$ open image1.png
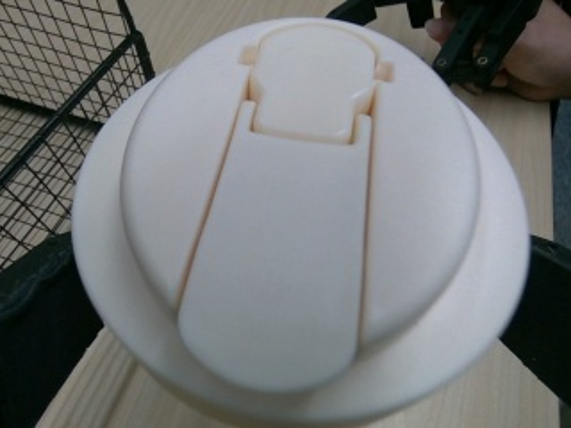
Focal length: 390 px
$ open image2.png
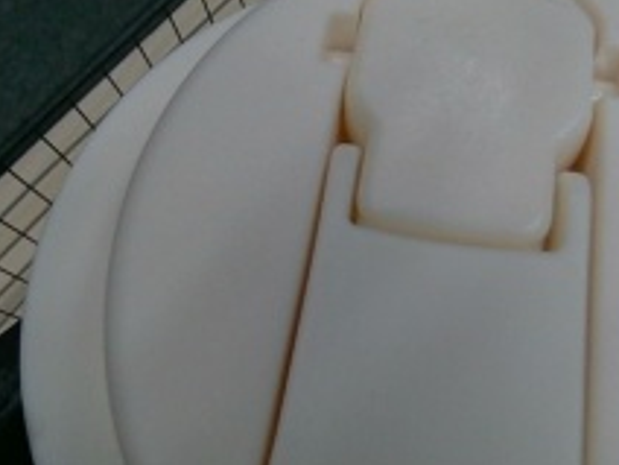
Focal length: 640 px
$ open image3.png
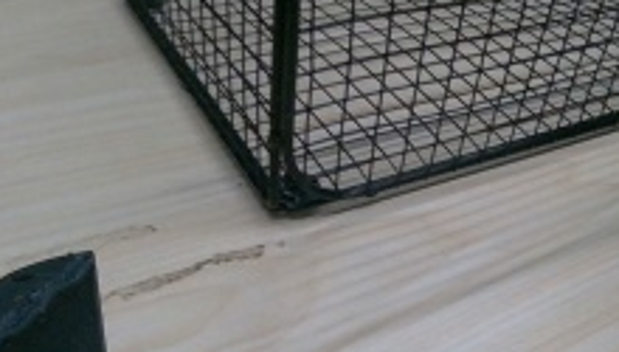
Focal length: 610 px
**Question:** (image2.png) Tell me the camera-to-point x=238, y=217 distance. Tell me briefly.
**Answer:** Estimated at 66 millimeters.

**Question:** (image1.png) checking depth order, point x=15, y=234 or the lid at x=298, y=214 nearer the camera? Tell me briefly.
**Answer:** It looks like the lid at x=298, y=214 is nearer.

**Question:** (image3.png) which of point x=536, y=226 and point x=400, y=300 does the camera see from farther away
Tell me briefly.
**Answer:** Point x=536, y=226, I'd say.

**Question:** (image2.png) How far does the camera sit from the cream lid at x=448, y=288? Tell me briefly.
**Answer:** The camera is 59 millimeters from the cream lid at x=448, y=288.

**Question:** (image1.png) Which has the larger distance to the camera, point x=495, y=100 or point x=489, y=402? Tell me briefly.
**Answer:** It would be point x=495, y=100.

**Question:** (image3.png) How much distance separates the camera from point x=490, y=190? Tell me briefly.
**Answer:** The depth is 239 millimeters.

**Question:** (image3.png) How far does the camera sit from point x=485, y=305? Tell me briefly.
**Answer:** Roughly 192 millimeters.

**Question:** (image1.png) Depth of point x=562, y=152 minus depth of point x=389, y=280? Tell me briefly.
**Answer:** About 1017 millimeters further away.

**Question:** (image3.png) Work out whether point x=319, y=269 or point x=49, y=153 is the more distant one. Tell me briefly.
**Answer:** Probably point x=49, y=153.

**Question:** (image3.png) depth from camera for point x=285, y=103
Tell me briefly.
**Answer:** 191 millimeters or so.

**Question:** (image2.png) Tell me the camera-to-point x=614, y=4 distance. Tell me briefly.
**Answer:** The camera is 74 millimeters from point x=614, y=4.

